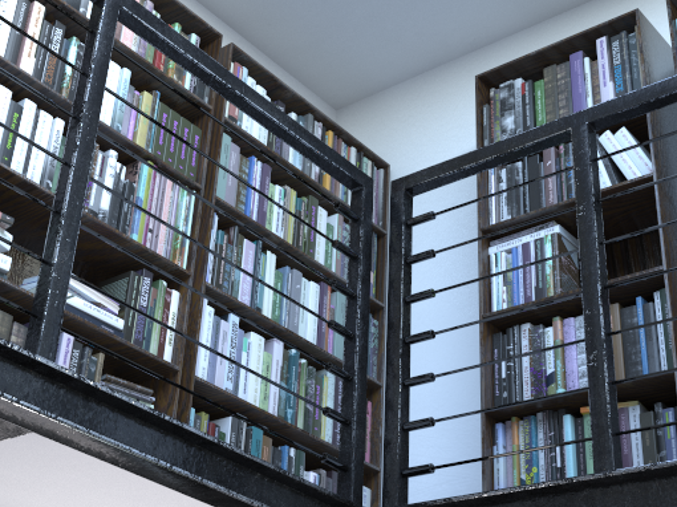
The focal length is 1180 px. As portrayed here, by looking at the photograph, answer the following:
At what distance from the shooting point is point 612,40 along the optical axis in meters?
3.56

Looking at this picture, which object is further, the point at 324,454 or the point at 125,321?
the point at 125,321

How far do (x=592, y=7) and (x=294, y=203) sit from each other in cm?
123

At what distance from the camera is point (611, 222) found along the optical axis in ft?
11.3

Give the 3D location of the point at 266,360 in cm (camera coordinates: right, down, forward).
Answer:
(-21, 31, 347)

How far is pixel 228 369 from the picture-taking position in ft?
10.9

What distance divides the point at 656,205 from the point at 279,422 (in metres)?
1.20

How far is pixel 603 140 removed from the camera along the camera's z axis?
3434 millimetres

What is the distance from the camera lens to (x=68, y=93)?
3.09 meters

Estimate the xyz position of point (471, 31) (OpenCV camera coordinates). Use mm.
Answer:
(471, -790, 4206)

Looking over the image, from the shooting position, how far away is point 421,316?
3.93 metres

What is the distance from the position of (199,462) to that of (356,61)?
2.49 metres

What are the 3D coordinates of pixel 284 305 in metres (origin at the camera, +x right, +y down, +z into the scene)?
(-0.17, 0.16, 3.59)

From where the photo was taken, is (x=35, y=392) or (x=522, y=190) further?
(x=522, y=190)

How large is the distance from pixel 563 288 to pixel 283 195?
0.95m

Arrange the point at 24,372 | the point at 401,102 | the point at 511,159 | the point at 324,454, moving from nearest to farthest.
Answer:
the point at 24,372, the point at 324,454, the point at 511,159, the point at 401,102

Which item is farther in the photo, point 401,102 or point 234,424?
point 401,102

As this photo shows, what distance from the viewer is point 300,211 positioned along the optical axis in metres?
3.79

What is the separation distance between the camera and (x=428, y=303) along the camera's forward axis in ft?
12.9

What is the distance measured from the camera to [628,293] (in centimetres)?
322

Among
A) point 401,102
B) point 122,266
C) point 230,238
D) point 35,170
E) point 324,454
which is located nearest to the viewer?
point 324,454

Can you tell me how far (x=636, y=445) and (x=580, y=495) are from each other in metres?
0.79

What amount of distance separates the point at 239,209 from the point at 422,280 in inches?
30.0
